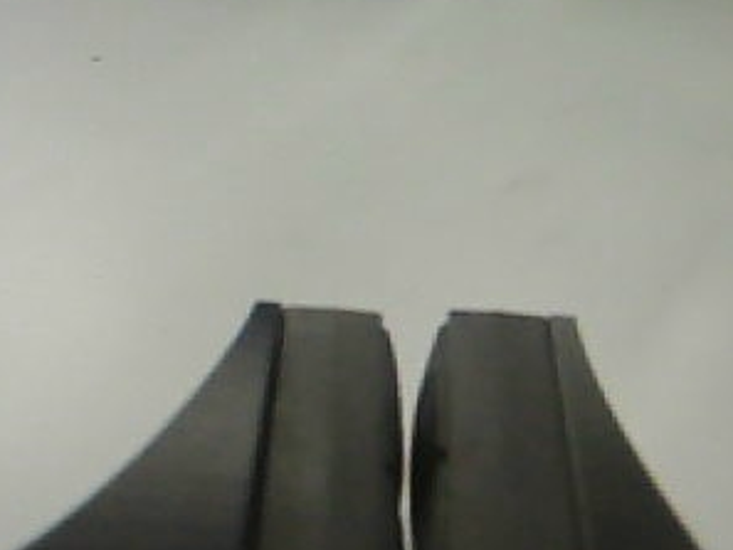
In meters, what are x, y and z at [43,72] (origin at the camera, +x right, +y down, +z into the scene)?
(-0.627, -0.392, 2.335)

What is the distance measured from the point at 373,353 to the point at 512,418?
0.059 feet

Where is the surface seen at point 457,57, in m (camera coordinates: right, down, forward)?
(0.172, -0.409, 2.263)

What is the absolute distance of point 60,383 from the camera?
154.6 centimetres

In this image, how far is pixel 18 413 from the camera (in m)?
1.51

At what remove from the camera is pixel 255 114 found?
2119mm

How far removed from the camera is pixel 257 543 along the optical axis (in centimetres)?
8.9

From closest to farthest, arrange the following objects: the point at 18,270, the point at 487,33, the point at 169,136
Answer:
the point at 18,270 → the point at 169,136 → the point at 487,33

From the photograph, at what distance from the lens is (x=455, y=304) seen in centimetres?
162.1

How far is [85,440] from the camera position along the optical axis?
1.46m

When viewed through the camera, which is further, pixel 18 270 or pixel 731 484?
pixel 18 270

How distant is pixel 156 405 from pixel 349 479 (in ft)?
4.69

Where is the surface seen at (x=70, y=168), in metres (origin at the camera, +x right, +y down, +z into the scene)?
(-0.488, -0.175, 2.000)

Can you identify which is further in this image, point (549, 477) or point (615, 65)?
point (615, 65)

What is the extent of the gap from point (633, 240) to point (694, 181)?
0.19 meters

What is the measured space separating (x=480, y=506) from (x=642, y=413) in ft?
4.53

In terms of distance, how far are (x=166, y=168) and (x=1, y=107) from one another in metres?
0.44

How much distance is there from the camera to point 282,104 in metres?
2.15

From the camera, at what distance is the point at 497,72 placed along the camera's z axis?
2200 mm

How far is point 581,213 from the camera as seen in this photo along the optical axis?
1785 mm

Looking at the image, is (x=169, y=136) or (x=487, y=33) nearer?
(x=169, y=136)

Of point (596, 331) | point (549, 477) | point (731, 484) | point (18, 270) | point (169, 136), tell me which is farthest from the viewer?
point (169, 136)

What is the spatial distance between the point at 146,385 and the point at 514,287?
19.55 inches
